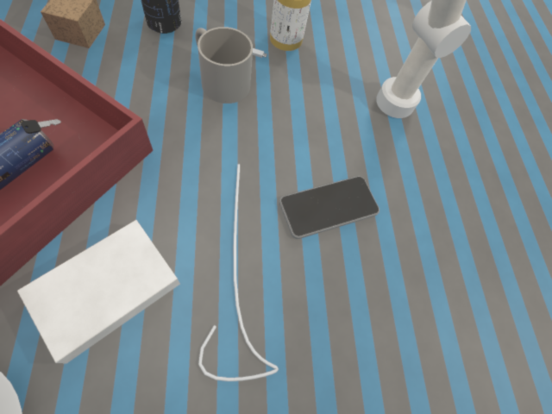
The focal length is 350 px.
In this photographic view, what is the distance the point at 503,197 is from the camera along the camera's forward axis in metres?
0.57

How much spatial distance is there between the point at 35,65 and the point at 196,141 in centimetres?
27.7

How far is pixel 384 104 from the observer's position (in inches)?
23.84

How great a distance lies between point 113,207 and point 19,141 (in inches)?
5.59

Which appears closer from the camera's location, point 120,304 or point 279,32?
point 120,304

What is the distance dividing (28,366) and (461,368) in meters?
0.52

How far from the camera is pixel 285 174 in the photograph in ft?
1.78

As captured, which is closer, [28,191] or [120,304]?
[120,304]

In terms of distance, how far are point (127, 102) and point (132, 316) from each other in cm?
34.3

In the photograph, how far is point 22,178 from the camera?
1.595ft

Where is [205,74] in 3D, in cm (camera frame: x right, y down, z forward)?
(-11.1, -20.9, 54.7)

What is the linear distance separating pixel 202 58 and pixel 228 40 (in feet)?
0.24

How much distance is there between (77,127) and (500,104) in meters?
0.75

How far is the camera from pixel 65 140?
520mm

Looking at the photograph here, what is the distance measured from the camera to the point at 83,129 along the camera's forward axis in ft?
1.74

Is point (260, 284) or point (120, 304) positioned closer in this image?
point (120, 304)

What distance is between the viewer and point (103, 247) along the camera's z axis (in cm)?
43.2

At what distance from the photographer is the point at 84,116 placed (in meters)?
0.54

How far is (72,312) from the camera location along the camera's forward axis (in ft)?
1.30

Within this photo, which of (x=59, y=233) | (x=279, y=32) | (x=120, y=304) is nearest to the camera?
(x=120, y=304)

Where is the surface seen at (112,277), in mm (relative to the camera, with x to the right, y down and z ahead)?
(-197, 85, 418)

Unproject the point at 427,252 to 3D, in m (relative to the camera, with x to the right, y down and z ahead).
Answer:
(0.224, 0.067, 0.514)

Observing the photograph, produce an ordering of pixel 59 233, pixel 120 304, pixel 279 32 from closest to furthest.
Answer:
pixel 120 304 < pixel 59 233 < pixel 279 32
